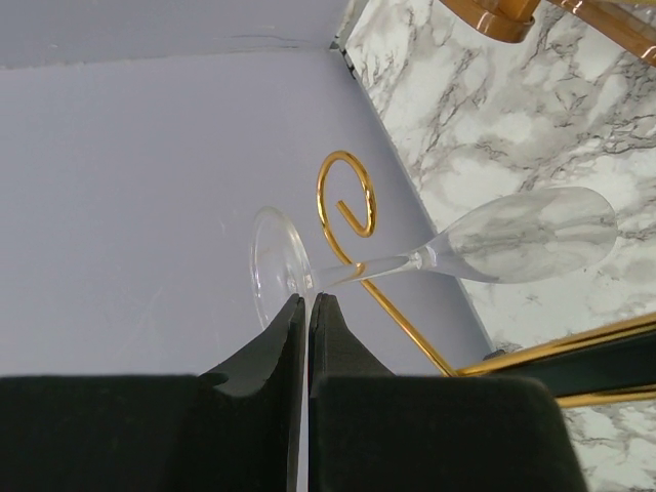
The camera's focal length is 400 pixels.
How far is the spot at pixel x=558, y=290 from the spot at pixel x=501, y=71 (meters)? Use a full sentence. The actual distance between the spot at pixel x=558, y=290 and the spot at pixel x=501, y=71 is close to 0.229 meters.
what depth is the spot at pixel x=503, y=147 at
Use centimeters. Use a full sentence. The estimated depth of the spot at pixel x=503, y=147 from the camera is 41.9 centimeters.
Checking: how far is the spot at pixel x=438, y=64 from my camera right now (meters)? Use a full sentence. The spot at pixel x=438, y=64 appears at a camera distance of 0.460 meters.
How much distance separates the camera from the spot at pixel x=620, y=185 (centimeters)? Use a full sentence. Relative to the camera, the spot at pixel x=620, y=185 sits at a depth of 33.7 centimeters.
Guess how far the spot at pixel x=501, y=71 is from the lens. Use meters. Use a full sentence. The spot at pixel x=501, y=71 lies at roughly 0.398 meters from the camera.
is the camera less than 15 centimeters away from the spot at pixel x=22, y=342 No
